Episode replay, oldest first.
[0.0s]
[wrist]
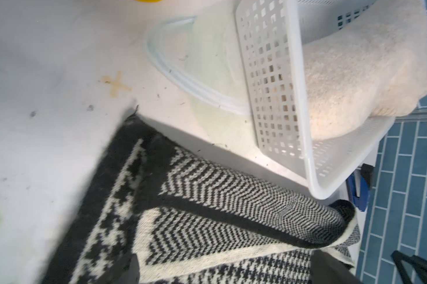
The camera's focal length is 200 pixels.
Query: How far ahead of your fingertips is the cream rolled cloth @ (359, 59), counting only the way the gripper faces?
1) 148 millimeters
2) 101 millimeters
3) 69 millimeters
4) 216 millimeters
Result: 4
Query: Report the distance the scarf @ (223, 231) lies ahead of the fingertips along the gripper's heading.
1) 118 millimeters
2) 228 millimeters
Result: 1
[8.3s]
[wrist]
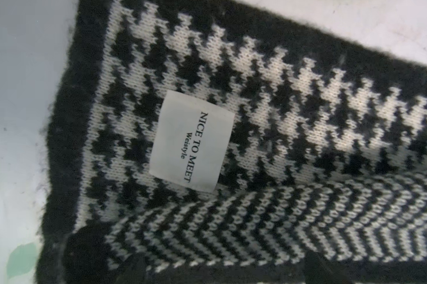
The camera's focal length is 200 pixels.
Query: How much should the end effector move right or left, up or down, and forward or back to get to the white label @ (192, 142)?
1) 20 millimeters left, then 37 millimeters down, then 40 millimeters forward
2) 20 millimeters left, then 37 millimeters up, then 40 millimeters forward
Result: 2
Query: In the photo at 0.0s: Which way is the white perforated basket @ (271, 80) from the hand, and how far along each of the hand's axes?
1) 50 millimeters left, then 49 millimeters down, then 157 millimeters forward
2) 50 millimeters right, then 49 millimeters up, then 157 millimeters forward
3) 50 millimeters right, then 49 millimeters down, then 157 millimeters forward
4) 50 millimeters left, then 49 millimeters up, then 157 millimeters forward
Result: 2
